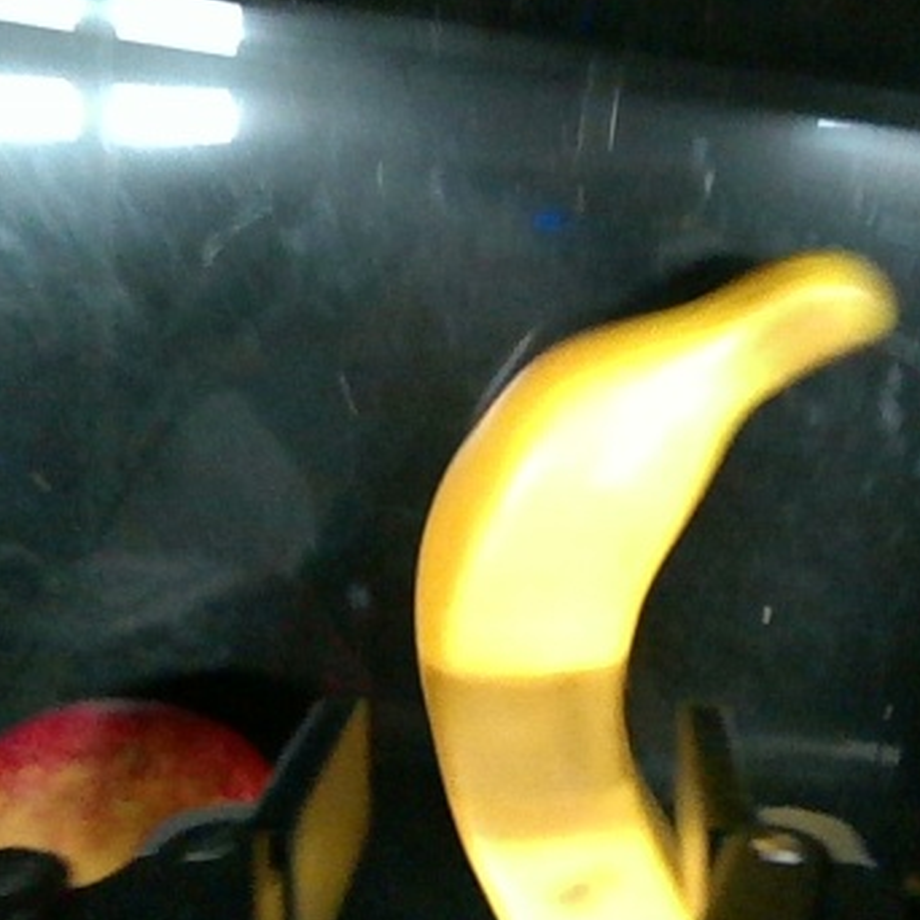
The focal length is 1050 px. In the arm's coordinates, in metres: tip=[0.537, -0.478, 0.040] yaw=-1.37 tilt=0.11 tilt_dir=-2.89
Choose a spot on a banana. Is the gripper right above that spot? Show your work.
Banana: pixel (574, 655)
Going straight down, the gripper lands at: (521, 768)
Offset right in the picture: about 0.009 m
Offset up in the picture: about 0.018 m
Picture right, in the arm's axes = (cos(yaw), sin(yaw)) = (cos(-1.37), sin(-1.37)) = (0.199, -0.980)
Picture up, in the arm's axes = (-sin(yaw), cos(yaw)) = (0.980, 0.199)
Move = offset right * picture right + offset up * picture up = 0.009 * (0.199, -0.980) + 0.018 * (0.980, 0.199) = (0.019, -0.005) m
Goal = tip + move = (0.537, -0.478) + (0.019, -0.005) = (0.556, -0.483) m
Length of the move = sqrt(0.019^2 + (-0.005)^2) = 0.01965 m
Lined up (within 0.02 m)? 0.01965 < 0.02, so yes
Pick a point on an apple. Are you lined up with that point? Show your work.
Apple: pixel (49, 805)
Going straight down, the gripper lands at: (521, 768)
Offset right in the picture: about -0.075 m
Offset up in the picture: about -0.001 m
Picture right, in the arm's axes = (cos(yaw), sin(yaw)) = (cos(-1.37), sin(-1.37)) = (0.199, -0.980)
Picture up, in the arm's axes = (-sin(yaw), cos(yaw)) = (0.980, 0.199)
Move = offset right * picture right + offset up * picture up = -0.075 * (0.199, -0.980) + (-0.001) * (0.980, 0.199) = (-0.016, 0.073) m
Goal = tip + move = (0.537, -0.478) + (-0.016, 0.073) = (0.521, -0.405) m
Length of the move = sqrt((-0.016)^2 + 0.073^2) = 0.075 m
Lined up (within 0.02 m)? 0.075 >= 0.02, so no
